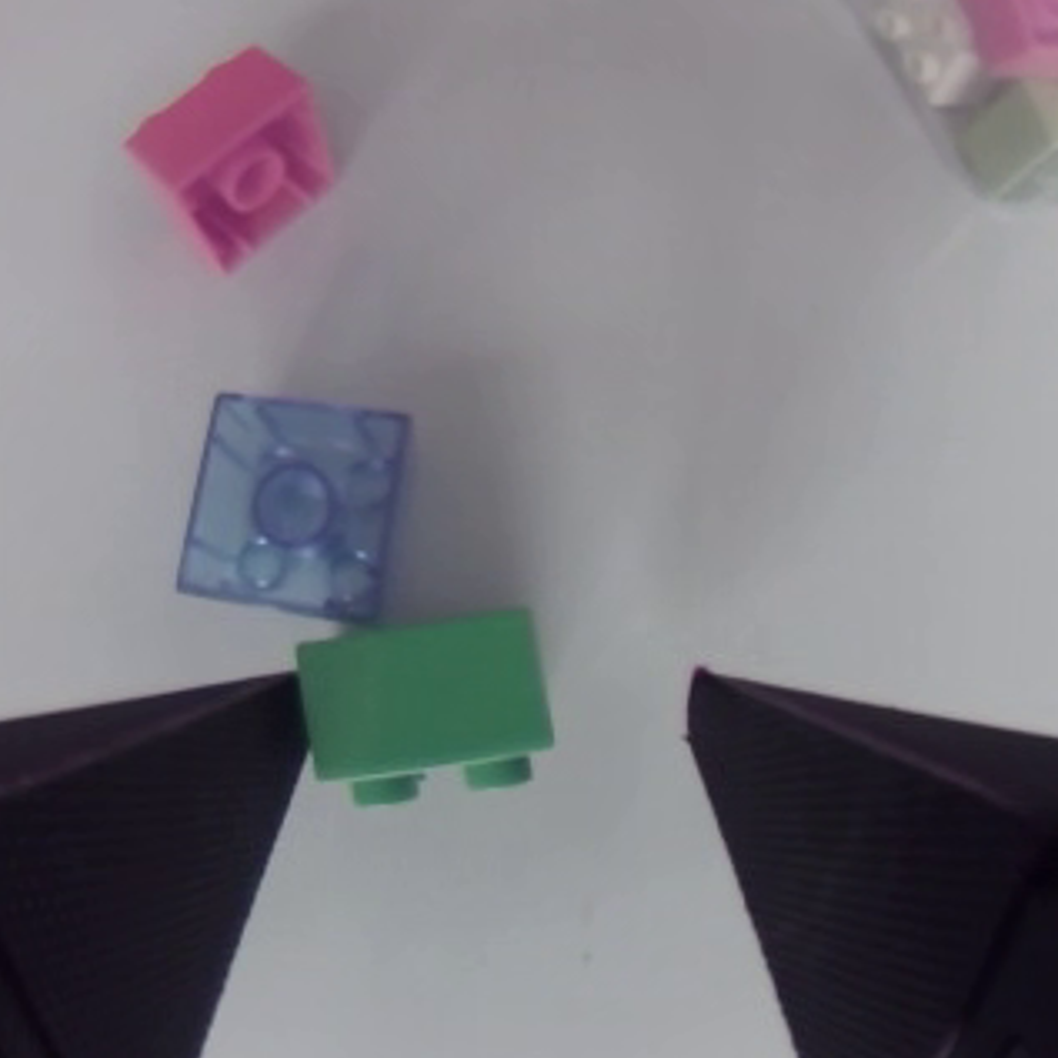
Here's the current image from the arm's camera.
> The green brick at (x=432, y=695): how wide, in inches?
0.7 inches
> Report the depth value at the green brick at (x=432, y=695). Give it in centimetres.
9.5 centimetres
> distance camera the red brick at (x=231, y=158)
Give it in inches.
4.7 inches
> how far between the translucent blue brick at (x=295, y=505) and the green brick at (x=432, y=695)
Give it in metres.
0.036 metres
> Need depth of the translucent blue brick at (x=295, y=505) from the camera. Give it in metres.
0.110 metres
